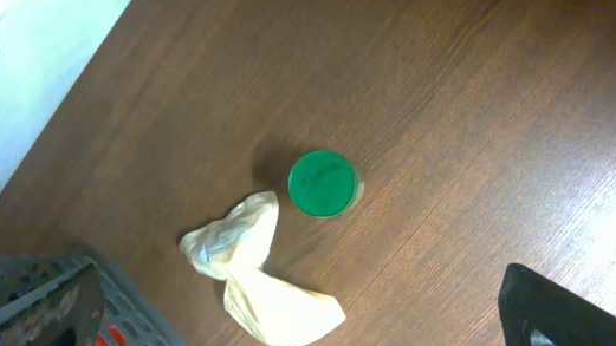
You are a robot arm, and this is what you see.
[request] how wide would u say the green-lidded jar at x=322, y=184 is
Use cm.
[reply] approximately 7.2 cm
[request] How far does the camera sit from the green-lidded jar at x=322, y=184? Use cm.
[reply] approximately 37.0 cm
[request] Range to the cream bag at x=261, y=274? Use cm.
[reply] approximately 39.9 cm
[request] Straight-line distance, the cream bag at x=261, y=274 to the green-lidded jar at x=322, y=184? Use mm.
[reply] approximately 118 mm
